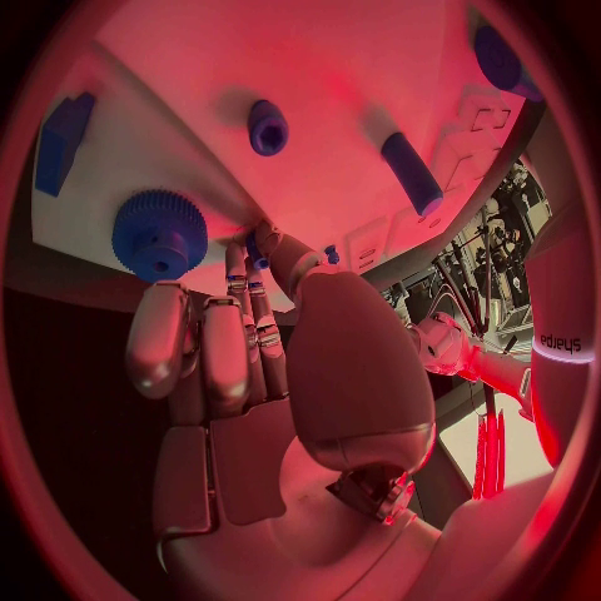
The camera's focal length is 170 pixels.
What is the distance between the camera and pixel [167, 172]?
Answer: ~6.2 centimetres
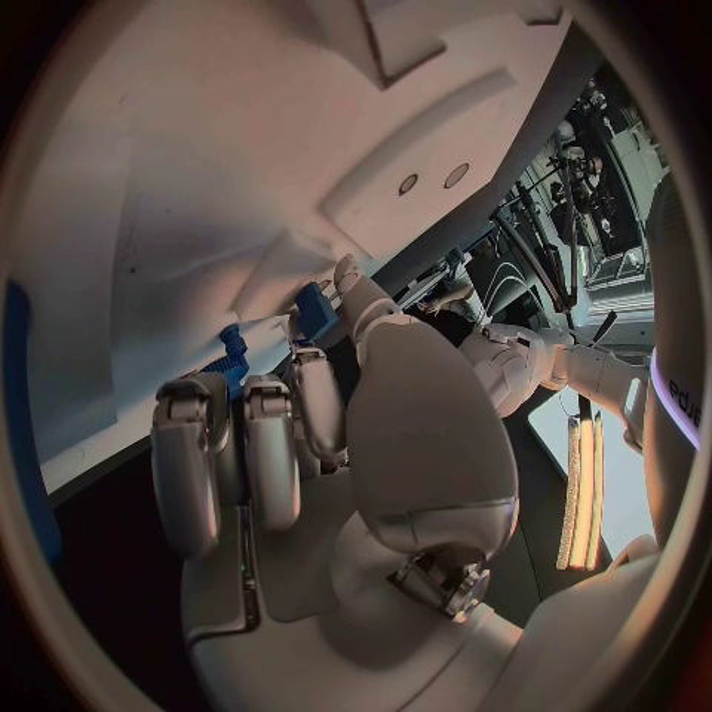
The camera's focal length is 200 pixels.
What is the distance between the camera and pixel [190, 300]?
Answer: ~7.2 centimetres
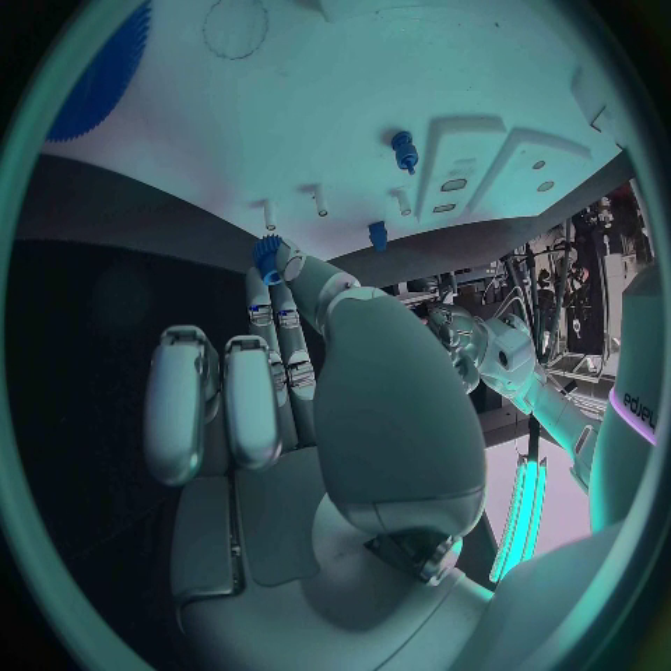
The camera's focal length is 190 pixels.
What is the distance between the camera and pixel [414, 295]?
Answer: ~142.8 centimetres
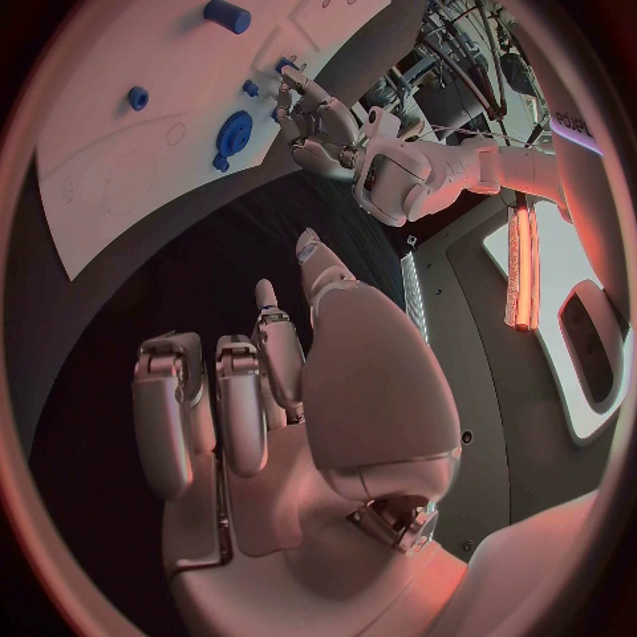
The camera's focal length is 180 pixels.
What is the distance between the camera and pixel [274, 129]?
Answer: ~28.3 centimetres
